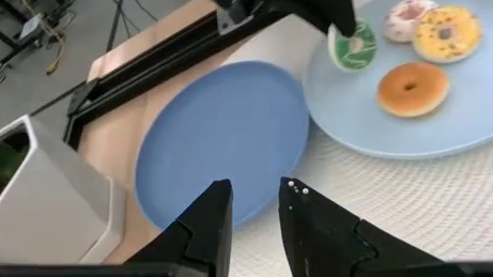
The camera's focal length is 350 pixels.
What's the lateral misalignment of the pink-and-white donut near x=409, y=16 relative to the jaws?
Right by 6.3 inches

how far forward must the claw go to be level with the pink-and-white donut near x=409, y=16
About 9.0 inches

